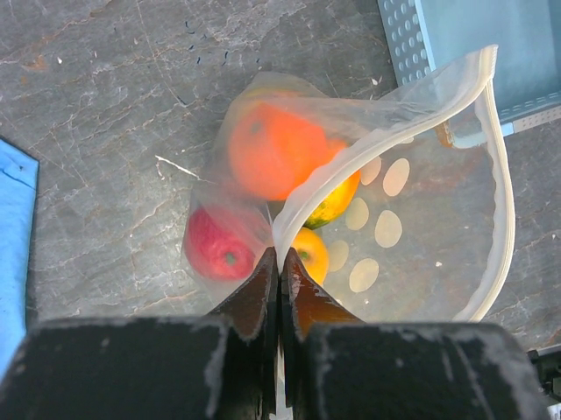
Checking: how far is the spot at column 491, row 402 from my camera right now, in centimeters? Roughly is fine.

3 centimeters

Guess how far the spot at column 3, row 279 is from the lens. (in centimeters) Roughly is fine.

32 centimeters

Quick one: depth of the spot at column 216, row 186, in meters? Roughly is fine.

0.34 meters

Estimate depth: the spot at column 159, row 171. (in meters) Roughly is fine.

0.35 meters

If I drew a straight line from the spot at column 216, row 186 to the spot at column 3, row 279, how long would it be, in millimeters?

220 millimeters

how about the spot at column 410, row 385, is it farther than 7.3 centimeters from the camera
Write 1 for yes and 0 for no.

0

